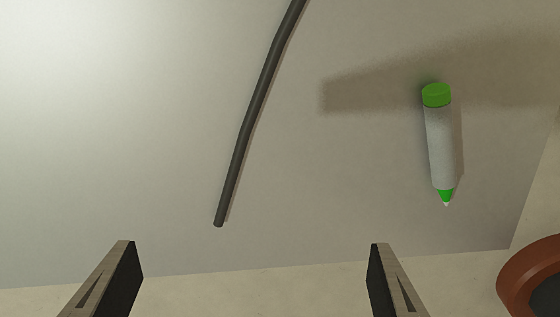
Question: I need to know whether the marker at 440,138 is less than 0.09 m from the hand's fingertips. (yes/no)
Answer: No.

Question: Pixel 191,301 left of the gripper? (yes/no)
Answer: Yes.

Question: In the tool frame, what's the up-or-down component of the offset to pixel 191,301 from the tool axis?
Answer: 0.164 m down.

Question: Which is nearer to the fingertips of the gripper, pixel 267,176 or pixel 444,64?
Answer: Pixel 267,176.

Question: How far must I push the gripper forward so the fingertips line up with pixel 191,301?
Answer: 0.117 m.

